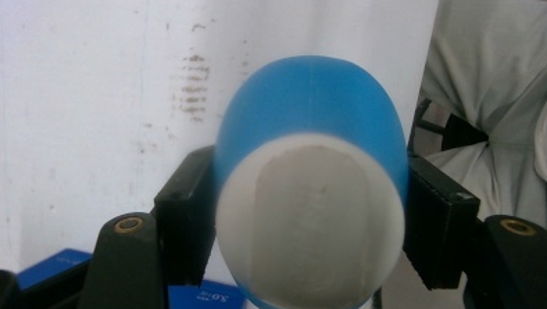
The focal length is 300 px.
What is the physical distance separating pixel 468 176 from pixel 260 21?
0.37 metres

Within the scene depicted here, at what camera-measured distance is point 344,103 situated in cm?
8.1

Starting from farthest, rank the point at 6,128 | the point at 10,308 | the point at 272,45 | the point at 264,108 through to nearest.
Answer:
the point at 6,128, the point at 272,45, the point at 264,108, the point at 10,308

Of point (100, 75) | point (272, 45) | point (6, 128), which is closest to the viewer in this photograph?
point (272, 45)

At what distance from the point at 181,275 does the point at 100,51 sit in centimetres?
34.9

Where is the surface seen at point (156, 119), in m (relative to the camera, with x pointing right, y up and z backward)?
(-0.135, 0.040, -0.344)

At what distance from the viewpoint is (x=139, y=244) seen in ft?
0.21

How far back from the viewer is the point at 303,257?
2.72 inches

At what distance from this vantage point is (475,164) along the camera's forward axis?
45.4 centimetres

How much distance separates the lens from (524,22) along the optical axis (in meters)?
0.39

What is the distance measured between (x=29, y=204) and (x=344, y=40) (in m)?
0.43

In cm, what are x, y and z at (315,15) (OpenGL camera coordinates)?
(4.3, 14.2, -31.0)

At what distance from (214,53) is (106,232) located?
29.0 centimetres

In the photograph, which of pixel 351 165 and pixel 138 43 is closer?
pixel 351 165

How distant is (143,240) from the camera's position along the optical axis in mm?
65

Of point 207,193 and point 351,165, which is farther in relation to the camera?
point 207,193

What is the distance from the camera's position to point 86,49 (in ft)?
1.13

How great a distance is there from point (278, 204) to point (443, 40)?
44.4 centimetres

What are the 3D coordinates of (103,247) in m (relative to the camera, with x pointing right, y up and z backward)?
(-0.036, -0.020, -0.063)

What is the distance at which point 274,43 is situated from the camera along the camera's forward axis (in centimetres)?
31.8

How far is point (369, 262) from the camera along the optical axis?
69 millimetres

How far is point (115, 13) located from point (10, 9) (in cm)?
13.1

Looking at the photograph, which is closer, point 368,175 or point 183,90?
point 368,175
